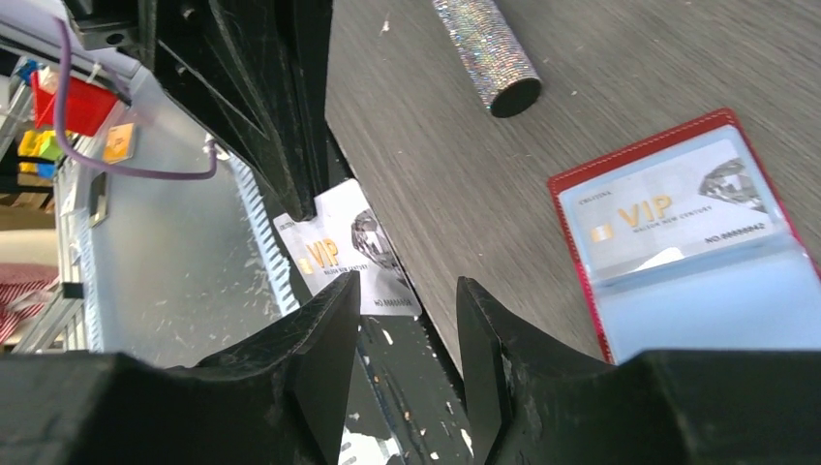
Q1. For the glittery microphone to reach the pale credit card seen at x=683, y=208, which vertical direction in the image does it need to move?
A1. down

Q2. In the picture, would the pale credit card be moved right or left to get to the glittery microphone?
A2. left

Q3. Is the width of the pale credit card smaller than 3 cm? Answer yes or no.
A3. no

